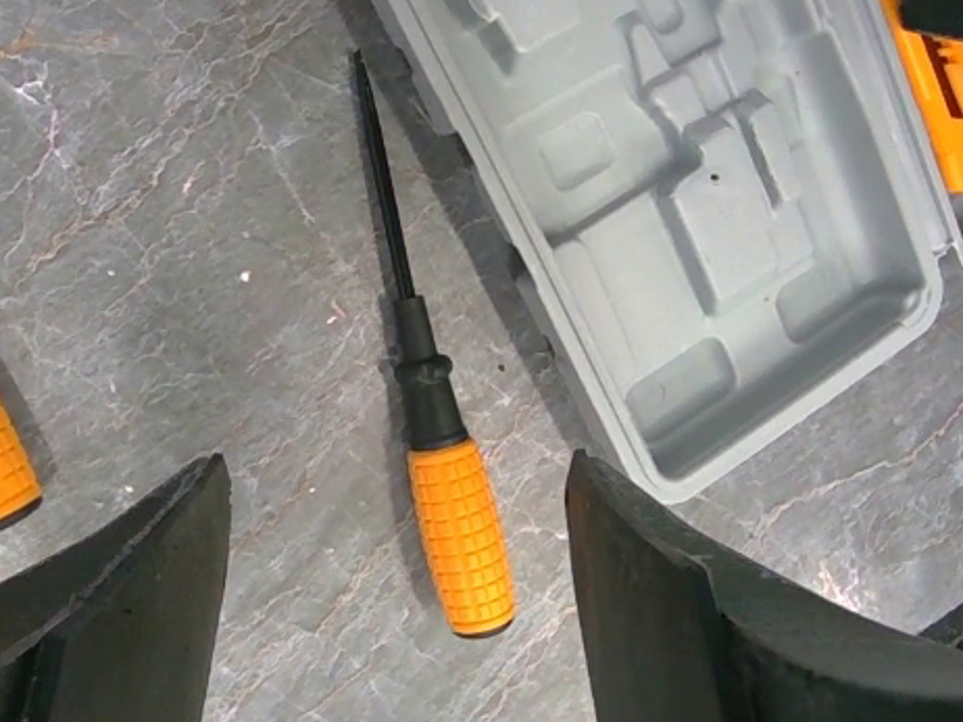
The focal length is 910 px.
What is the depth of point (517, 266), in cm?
24.6
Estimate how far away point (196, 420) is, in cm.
24.0
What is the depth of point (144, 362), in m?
0.235
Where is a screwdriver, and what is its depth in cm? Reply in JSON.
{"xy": [449, 478], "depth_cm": 24.3}
